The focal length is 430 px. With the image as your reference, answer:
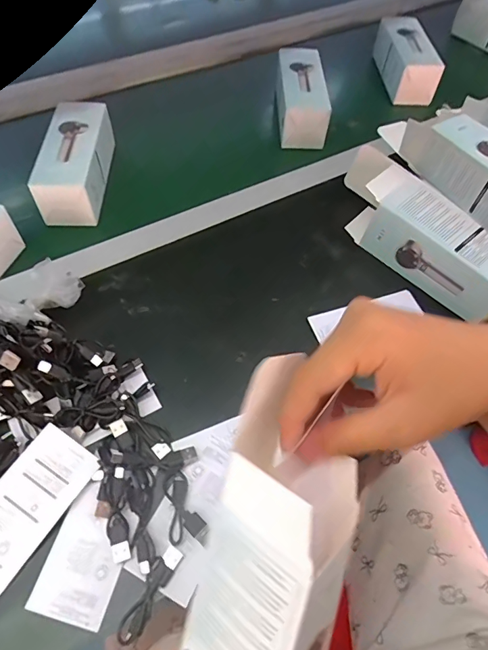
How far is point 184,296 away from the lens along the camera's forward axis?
0.453 m

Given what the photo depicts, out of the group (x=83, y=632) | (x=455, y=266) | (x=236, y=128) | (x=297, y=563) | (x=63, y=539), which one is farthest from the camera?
(x=236, y=128)

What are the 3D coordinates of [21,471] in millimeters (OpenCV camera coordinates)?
(-174, 115, 333)

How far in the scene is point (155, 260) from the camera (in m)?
0.467

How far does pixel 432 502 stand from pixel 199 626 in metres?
0.373

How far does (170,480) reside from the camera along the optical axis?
0.349 m

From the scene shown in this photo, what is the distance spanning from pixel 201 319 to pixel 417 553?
0.344 m

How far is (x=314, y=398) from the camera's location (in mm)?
197

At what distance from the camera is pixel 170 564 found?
1.030 ft

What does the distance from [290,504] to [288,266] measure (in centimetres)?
33.8

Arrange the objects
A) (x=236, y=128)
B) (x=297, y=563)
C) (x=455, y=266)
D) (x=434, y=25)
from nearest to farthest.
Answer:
(x=297, y=563), (x=455, y=266), (x=236, y=128), (x=434, y=25)

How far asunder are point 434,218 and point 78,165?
0.390m

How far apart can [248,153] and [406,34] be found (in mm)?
327

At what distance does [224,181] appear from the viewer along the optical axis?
61.5cm

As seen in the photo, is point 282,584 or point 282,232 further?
point 282,232

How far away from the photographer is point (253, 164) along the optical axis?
23.93 inches

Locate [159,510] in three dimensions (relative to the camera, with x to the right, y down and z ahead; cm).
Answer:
(-6.7, 14.7, 33.7)

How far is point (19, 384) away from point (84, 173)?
247 mm

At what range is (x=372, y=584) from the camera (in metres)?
0.473

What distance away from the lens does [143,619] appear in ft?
0.967

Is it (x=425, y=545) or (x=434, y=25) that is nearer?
(x=425, y=545)

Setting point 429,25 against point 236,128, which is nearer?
point 236,128

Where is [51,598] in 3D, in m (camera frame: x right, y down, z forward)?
(-0.138, 0.196, 0.304)
